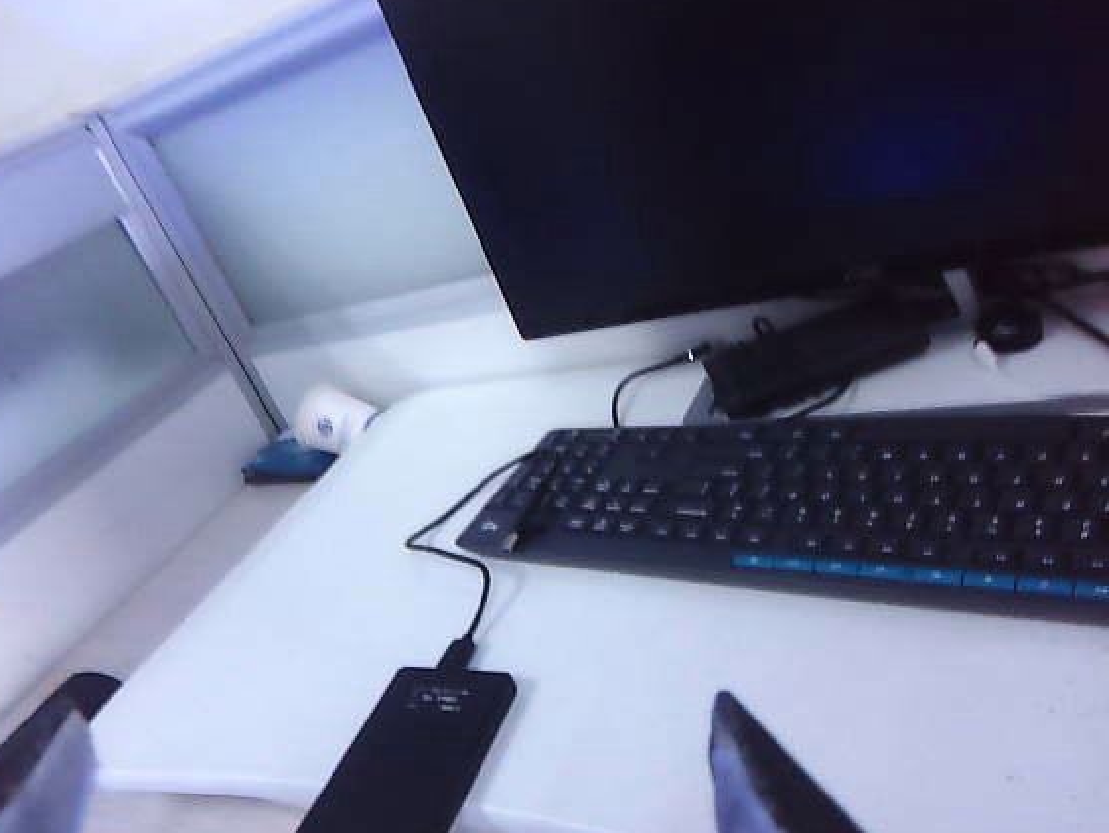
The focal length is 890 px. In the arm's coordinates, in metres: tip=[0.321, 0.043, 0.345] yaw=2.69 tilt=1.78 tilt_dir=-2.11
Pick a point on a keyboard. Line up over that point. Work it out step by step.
Keyboard: at (954, 512)
Spot straight below the gripper: below the picture
Error right in the picture ≈ 0.165 m
Error up in the picture ≈ 0.337 m
Picture right, in the arm's axes = (cos(yaw), sin(yaw)) = (cos(2.69), sin(2.69)) = (-0.900, 0.436)
Picture up, in the arm's axes = (-sin(yaw), cos(yaw)) = (-0.436, -0.900)
Move = error right · picture right + error up · picture up = 0.165 · (-0.900, 0.436) + 0.337 · (-0.436, -0.900) = (-0.295, -0.231) m
Goal = tip + move = (0.321, 0.043) + (-0.295, -0.231) = (0.026, -0.188) m
Length of the move = √((-0.295)² + (-0.231)²) = 0.375 m
Lined up already (within 0.02 m)? 0.375 ≥ 0.02, so no
